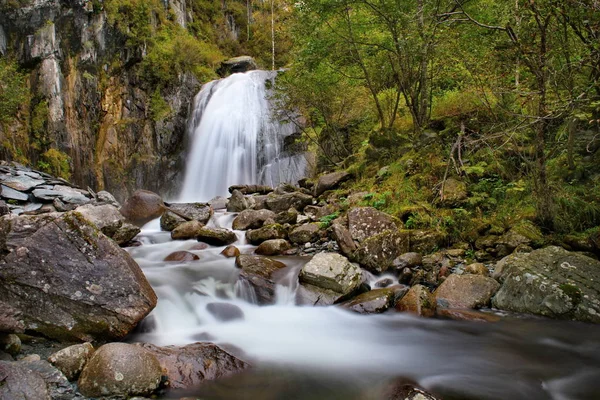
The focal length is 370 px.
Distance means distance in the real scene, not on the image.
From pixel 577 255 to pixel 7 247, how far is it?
21.6ft

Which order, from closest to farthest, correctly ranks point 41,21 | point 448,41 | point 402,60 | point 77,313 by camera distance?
point 77,313 → point 448,41 → point 402,60 → point 41,21

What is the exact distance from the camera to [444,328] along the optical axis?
4473 millimetres

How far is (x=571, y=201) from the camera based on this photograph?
17.8 ft

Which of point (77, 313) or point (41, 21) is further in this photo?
point (41, 21)

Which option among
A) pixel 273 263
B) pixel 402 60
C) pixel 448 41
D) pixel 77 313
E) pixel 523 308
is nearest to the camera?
pixel 77 313

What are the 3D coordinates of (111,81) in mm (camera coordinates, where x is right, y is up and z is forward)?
(-9067, 5700, 17641)

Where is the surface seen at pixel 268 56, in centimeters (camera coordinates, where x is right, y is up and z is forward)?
(-246, 1121, 2866)

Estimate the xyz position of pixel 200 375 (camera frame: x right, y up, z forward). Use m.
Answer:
(-0.91, -1.61, 3.37)

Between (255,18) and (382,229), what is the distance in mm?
30057

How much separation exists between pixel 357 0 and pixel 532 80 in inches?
183

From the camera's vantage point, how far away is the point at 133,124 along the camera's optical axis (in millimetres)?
17688

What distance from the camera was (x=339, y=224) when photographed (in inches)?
265

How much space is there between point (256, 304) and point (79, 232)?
7.95 ft

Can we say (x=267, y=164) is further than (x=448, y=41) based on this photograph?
Yes

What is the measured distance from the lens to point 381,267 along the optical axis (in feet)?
19.1

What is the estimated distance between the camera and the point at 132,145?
17.5 meters

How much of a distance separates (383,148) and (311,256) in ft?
14.1

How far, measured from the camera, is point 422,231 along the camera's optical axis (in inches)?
251

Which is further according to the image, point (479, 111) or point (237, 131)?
point (237, 131)

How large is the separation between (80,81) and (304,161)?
426 inches

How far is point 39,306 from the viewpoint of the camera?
362 cm

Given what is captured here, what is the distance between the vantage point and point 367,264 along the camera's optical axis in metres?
5.90
